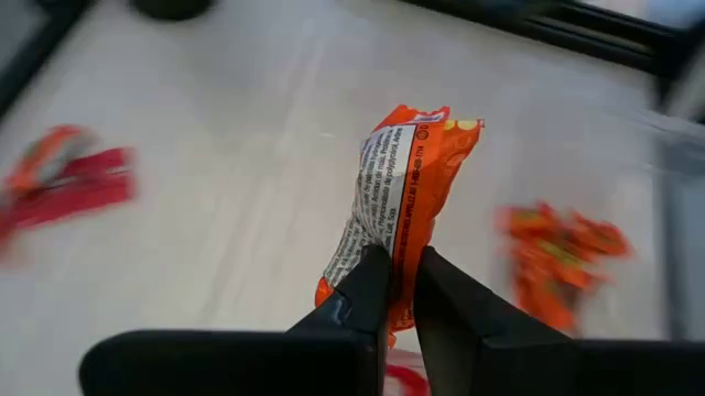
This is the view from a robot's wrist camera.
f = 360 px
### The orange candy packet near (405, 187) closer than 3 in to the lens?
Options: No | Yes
No

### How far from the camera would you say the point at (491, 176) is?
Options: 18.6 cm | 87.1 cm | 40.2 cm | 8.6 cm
40.2 cm

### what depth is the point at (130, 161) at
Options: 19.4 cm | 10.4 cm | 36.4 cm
36.4 cm

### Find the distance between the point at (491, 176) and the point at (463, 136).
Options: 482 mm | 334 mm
334 mm

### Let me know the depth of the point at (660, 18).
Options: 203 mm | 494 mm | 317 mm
494 mm

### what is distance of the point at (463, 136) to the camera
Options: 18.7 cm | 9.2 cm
9.2 cm

